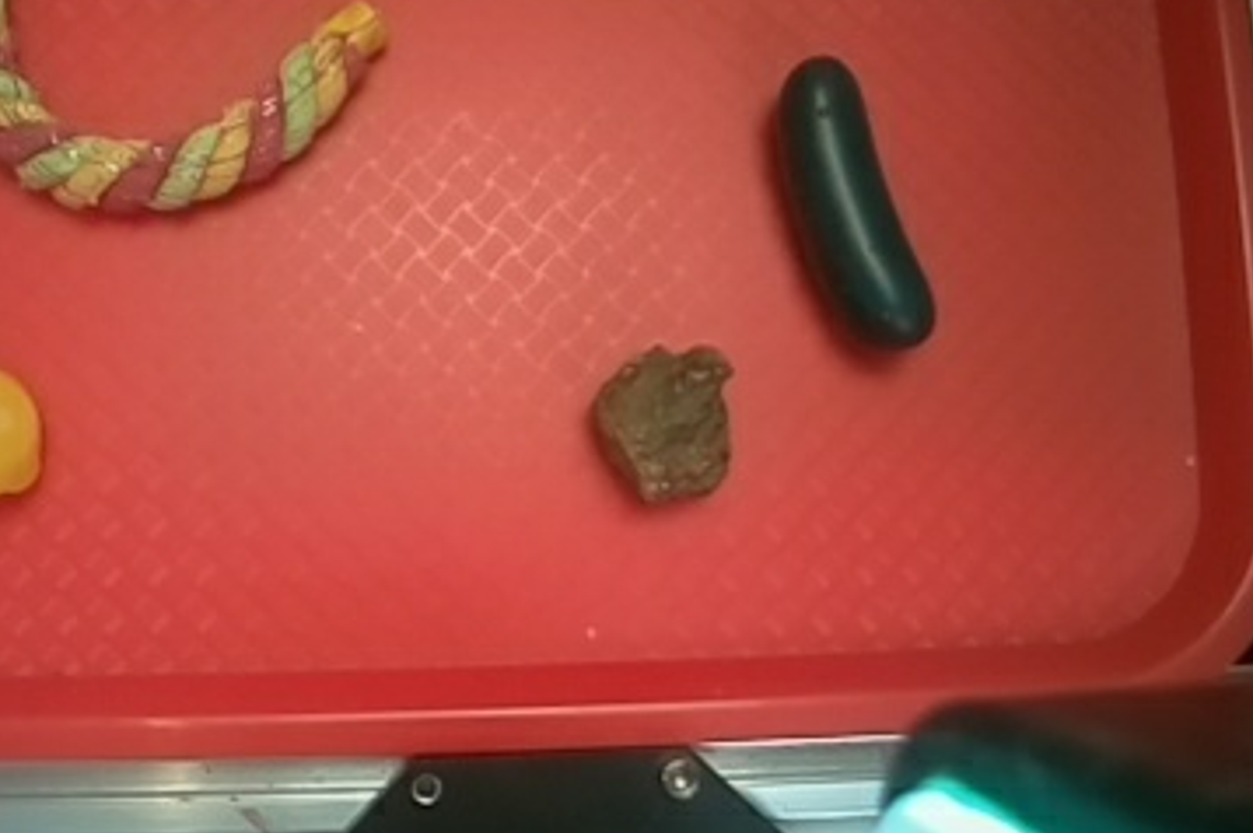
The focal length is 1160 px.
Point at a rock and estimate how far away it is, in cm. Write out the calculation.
Location: (663, 421)
Edges: (661, 348), (661, 505)
Span in pixels = 505 - 348 = 157 px
Real span ≈ 3.5 cm
Depth = focal length * real span / span in pixels = 1160 * 3.5 / 157 = 25.9 cm
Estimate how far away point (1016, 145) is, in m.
0.277
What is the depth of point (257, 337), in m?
0.267
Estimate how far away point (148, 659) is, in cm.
26.3
